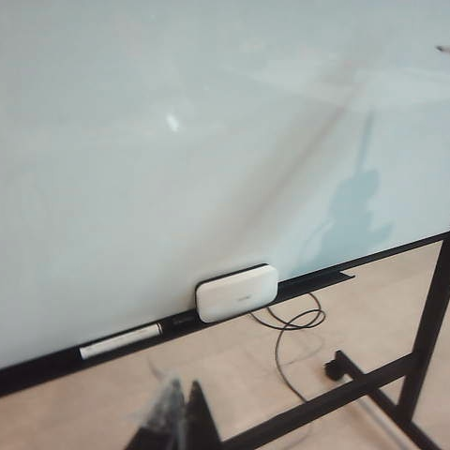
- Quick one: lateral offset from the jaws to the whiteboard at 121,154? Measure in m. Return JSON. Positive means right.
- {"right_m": -0.109}
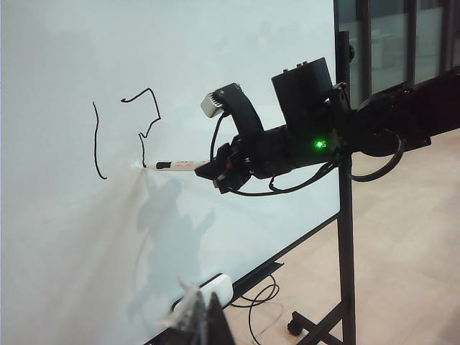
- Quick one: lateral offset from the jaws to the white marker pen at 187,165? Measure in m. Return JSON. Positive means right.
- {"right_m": -0.071}
